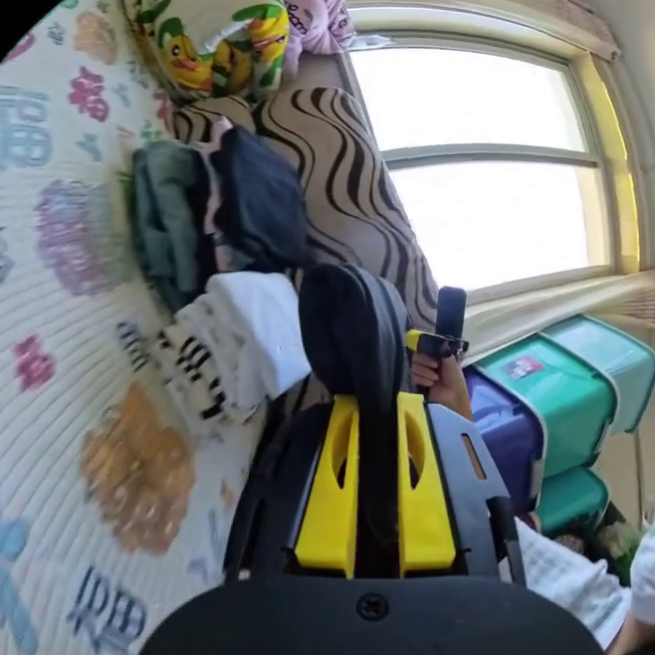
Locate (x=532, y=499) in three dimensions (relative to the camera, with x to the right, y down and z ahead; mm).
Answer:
(543, 443, 516)

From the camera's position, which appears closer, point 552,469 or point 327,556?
point 327,556

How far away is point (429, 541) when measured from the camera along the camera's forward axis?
0.051 metres

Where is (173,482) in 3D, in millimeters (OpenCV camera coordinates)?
(-197, 174, 284)

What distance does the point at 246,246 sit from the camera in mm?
404

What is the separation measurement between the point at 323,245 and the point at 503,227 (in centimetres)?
99.2

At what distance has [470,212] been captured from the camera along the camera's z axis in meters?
1.137

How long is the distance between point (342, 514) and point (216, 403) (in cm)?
33.5

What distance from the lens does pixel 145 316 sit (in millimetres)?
358

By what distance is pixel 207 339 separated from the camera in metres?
0.352

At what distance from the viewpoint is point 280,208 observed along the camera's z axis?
1.563 feet

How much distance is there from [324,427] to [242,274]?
28.7 centimetres

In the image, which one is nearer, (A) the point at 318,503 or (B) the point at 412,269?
(A) the point at 318,503

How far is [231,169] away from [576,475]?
1.203 metres

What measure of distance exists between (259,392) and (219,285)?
0.139m

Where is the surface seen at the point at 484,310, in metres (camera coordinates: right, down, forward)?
(0.580, -0.086, 0.950)

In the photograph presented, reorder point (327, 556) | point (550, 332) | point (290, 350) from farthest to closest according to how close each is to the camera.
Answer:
point (550, 332) → point (290, 350) → point (327, 556)

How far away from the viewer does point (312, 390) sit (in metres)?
0.746

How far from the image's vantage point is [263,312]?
34.0 cm

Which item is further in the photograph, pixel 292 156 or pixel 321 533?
pixel 292 156

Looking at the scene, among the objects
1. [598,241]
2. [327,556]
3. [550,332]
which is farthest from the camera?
[598,241]

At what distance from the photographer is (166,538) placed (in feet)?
0.734

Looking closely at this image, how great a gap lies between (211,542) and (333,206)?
2.353 ft
